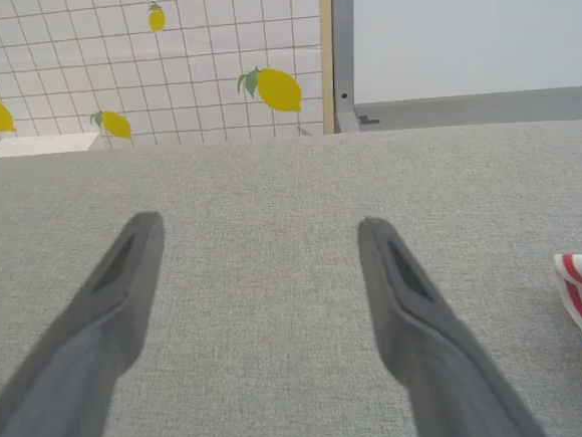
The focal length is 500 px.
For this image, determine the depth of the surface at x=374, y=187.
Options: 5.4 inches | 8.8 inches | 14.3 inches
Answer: 14.3 inches
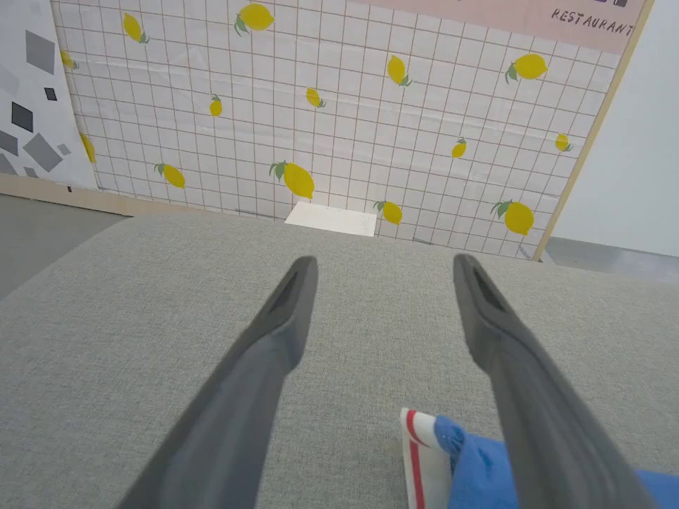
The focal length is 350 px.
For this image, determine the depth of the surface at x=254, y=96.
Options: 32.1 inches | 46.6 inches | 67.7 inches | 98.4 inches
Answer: 32.1 inches
